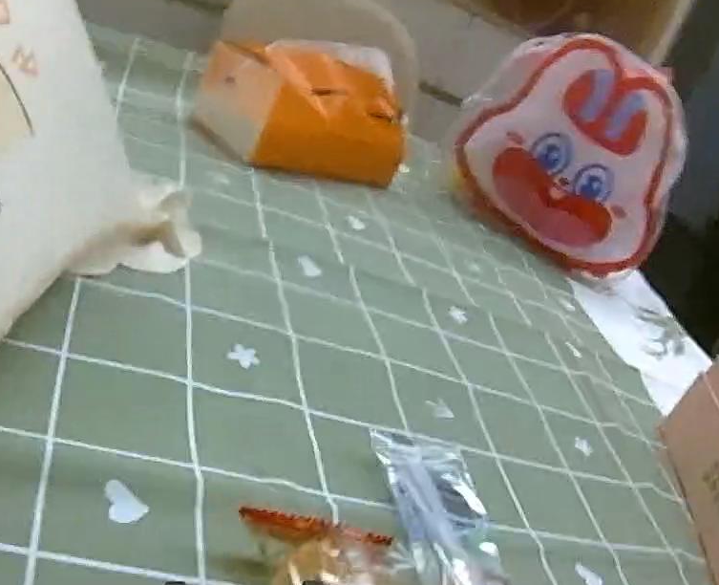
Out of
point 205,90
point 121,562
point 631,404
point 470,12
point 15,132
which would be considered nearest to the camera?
point 121,562

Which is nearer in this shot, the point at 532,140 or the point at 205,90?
the point at 205,90

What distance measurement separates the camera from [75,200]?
0.892ft

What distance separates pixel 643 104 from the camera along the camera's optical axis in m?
0.616

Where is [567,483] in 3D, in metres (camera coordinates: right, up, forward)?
(0.108, -0.092, 0.345)

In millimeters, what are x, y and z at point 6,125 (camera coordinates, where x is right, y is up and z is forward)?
(-119, 63, 224)

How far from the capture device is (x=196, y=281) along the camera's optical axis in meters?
0.336

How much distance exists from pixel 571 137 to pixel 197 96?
1.072ft

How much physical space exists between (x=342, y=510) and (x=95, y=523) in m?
0.092

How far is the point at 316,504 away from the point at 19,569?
0.111 metres

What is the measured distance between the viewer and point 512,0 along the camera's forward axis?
5.286 ft

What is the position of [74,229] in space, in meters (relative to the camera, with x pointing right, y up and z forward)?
(-0.111, 0.028, 0.269)

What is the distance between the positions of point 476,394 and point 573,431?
68 mm

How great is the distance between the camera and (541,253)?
0.663 meters

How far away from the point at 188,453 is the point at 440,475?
104mm

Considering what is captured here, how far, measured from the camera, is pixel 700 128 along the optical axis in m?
2.839

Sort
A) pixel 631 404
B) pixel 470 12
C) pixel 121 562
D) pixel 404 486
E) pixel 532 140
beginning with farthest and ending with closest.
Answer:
1. pixel 470 12
2. pixel 532 140
3. pixel 631 404
4. pixel 404 486
5. pixel 121 562

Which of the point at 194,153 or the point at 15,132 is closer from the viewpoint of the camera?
the point at 15,132

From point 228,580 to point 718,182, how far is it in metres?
2.877

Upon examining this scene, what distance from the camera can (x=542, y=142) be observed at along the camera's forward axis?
2.064 ft

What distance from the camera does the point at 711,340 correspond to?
2350mm

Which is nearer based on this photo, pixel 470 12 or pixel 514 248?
pixel 514 248

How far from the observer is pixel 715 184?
261.4cm
